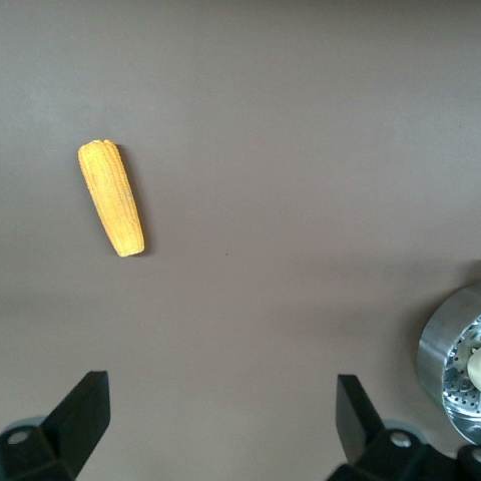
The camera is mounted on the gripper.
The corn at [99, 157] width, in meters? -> About 0.049 m.
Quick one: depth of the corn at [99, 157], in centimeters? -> Looks like 48.8 cm.
